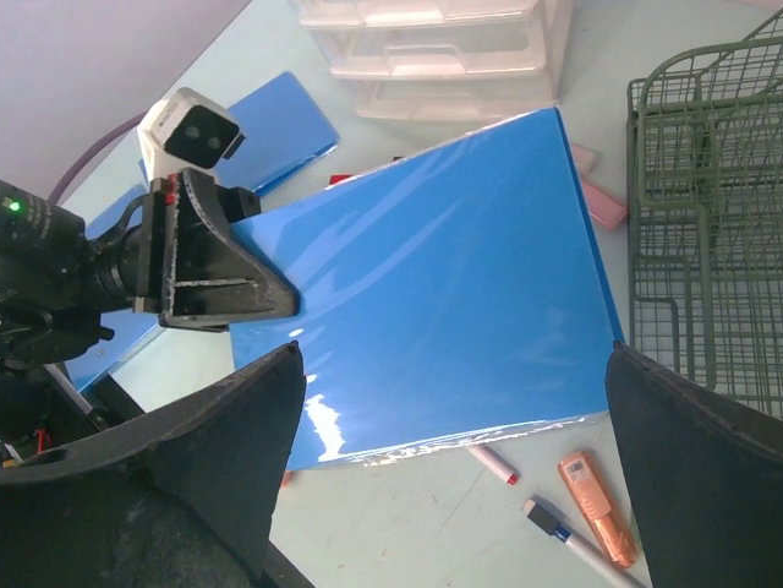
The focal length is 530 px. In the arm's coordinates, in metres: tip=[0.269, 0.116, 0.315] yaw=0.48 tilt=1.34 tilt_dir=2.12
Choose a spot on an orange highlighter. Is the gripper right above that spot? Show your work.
Orange highlighter: at (579, 472)
Spot straight below the gripper: (518, 432)
Offset right in the image: about 0.020 m
Offset up in the image: about 0.001 m
Image right, in the arm's axes = (cos(yaw), sin(yaw)) = (cos(0.48), sin(0.48)) = (0.887, 0.462)
Image up, in the arm's axes = (-sin(yaw), cos(yaw)) = (-0.462, 0.887)
Move = offset right * image right + offset up * image up = 0.020 * (0.887, 0.462) + 0.001 * (-0.462, 0.887) = (0.017, 0.010) m
Target = tip + move = (0.269, 0.116) + (0.017, 0.010) = (0.286, 0.126) m
Length of the move = sqrt(0.017^2 + 0.010^2) = 0.01972 m
Lined up (within 0.02 m)? 0.01972 < 0.02, so yes
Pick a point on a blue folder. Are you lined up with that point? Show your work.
Blue folder: at (453, 327)
Spot straight below the gripper: (518, 432)
Offset right in the image: about -0.030 m
Offset up in the image: about 0.053 m
Image right, in the arm's axes = (cos(yaw), sin(yaw)) = (cos(0.48), sin(0.48)) = (0.887, 0.462)
Image up, in the arm's axes = (-sin(yaw), cos(yaw)) = (-0.462, 0.887)
Move = offset right * image right + offset up * image up = -0.030 * (0.887, 0.462) + 0.053 * (-0.462, 0.887) = (-0.051, 0.033) m
Target = tip + move = (0.269, 0.116) + (-0.051, 0.033) = (0.218, 0.149) m
Length of the move = sqrt((-0.051)^2 + 0.033^2) = 0.061 m
Lined up (within 0.02 m)? 0.061 >= 0.02, so no
